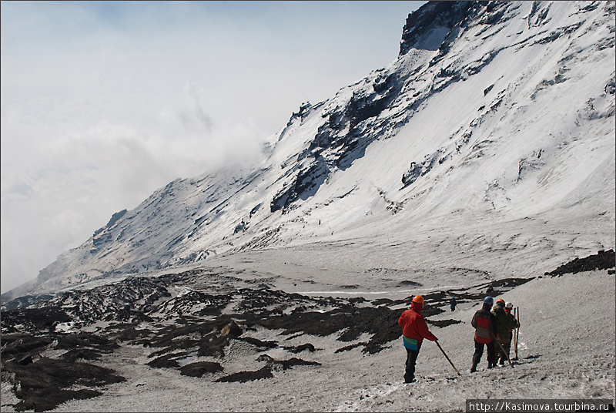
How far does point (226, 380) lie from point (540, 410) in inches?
539

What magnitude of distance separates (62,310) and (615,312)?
7301 cm

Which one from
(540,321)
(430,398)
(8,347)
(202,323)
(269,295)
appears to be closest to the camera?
(430,398)

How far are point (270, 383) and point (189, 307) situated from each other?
48.5m

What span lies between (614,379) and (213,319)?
4672 cm

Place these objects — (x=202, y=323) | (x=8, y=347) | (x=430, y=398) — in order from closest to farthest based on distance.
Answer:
(x=430, y=398), (x=8, y=347), (x=202, y=323)

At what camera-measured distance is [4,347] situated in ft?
104

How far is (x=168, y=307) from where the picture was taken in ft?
218

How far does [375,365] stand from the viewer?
62.7 feet

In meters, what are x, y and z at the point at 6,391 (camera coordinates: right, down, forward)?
(-12.42, 7.60, 17.22)

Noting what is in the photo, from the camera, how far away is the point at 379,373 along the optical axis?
16.3 metres

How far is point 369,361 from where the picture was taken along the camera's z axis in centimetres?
2086

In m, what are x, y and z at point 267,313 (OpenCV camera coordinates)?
(-5.13, 13.54, 53.09)

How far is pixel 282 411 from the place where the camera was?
1116cm

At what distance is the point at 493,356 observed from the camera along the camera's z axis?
1327 centimetres

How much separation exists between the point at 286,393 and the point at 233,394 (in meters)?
2.36

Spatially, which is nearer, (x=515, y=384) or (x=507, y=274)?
(x=515, y=384)

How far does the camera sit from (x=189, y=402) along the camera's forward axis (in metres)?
14.5

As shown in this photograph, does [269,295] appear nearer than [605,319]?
No

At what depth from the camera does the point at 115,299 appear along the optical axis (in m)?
75.1

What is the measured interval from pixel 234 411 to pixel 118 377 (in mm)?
12861

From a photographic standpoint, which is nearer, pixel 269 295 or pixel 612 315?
pixel 612 315

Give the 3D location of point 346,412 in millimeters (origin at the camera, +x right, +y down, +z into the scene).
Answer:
(930, 4927, 10000)
